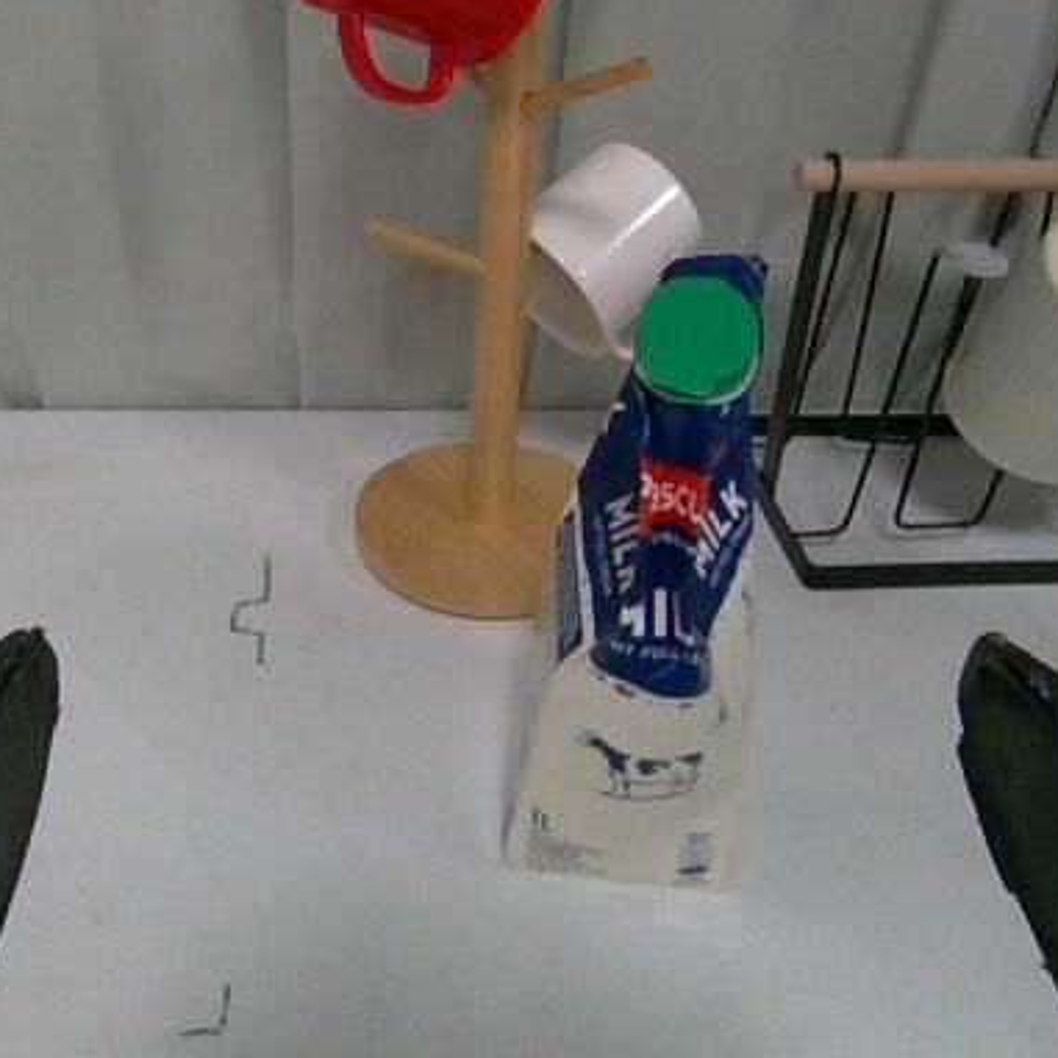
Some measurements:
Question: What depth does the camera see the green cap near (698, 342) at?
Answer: Roughly 27.5 centimetres.

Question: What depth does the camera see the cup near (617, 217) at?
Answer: Roughly 45.6 centimetres.

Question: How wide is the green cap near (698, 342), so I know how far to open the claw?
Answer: Maybe 3.0 centimetres.

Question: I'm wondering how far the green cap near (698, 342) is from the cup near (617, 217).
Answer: They're about 19.2 centimetres apart.

